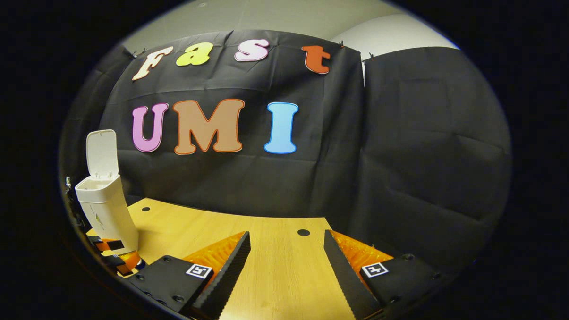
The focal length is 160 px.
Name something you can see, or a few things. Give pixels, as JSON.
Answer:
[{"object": "bin", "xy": [107, 207]}]

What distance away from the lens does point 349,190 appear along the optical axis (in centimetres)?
84.4

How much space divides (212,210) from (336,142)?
0.800m

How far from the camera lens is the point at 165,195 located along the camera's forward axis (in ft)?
2.294

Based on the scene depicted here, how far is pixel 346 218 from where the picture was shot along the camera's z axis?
868 millimetres

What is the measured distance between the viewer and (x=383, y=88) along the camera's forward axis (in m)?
0.688

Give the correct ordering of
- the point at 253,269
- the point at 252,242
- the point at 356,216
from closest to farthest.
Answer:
the point at 253,269, the point at 252,242, the point at 356,216

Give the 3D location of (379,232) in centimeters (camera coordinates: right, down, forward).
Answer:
(52.9, 43.3, 64.8)

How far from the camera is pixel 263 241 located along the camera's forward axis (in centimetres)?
52.8

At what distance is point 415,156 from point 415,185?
143mm

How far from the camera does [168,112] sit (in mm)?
631

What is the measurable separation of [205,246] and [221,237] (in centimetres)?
8.7

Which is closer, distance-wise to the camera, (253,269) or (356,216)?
(253,269)

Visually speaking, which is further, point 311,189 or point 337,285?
point 311,189

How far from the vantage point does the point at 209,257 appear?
82mm

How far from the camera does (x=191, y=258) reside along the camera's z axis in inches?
2.96

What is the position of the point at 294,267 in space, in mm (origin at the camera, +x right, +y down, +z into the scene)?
(35, 386, 382)

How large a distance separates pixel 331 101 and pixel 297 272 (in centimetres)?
88.8
